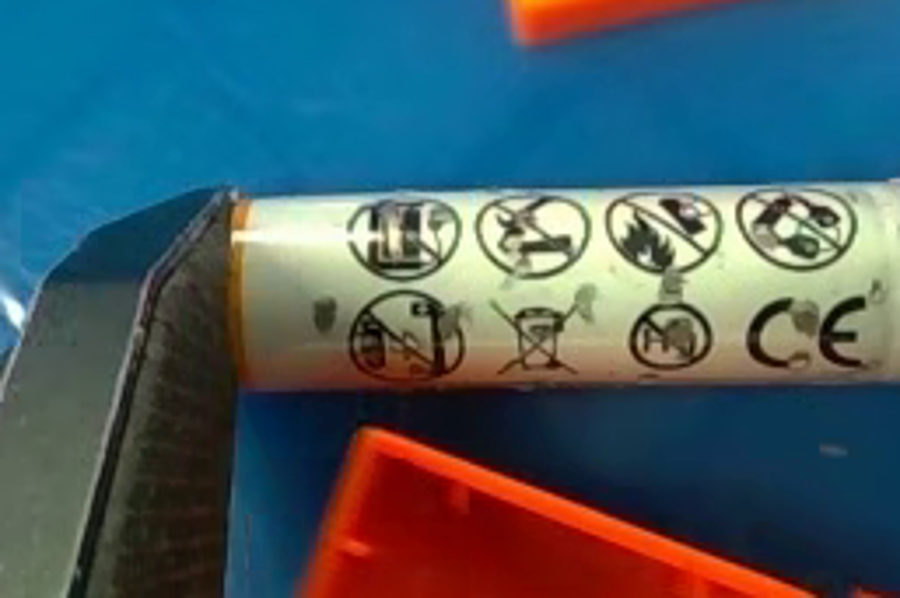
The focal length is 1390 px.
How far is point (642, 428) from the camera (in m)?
0.10
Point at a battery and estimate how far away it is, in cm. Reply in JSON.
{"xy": [625, 281], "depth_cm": 9.8}
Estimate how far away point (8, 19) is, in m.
0.12
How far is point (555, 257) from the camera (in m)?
0.10
